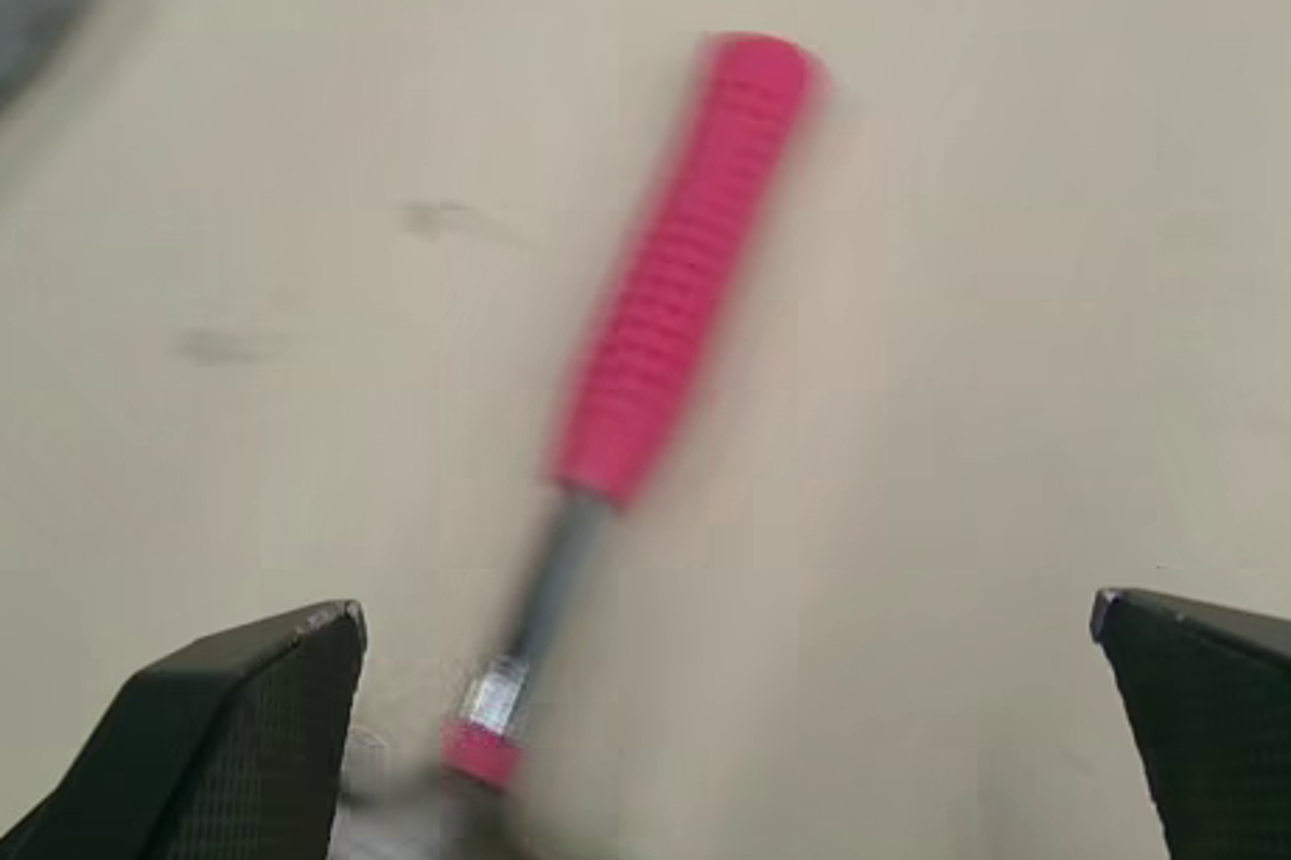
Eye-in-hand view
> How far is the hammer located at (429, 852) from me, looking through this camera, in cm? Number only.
16.1
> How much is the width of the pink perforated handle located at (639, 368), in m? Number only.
0.018
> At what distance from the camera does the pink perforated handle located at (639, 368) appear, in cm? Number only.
18.1
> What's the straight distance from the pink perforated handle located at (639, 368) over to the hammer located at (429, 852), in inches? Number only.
3.3
